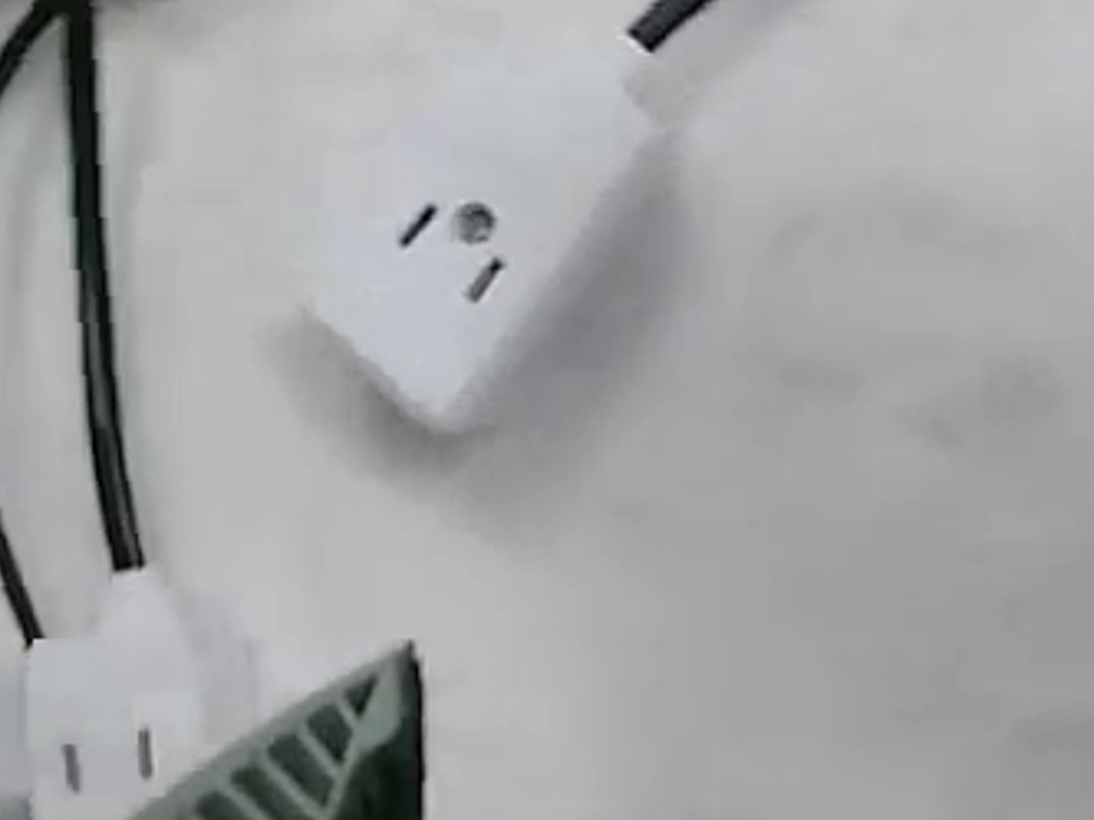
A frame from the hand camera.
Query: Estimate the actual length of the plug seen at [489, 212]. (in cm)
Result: 6.1 cm
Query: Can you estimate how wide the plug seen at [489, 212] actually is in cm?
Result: 3.4 cm
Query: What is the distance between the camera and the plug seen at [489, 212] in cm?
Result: 19.5 cm
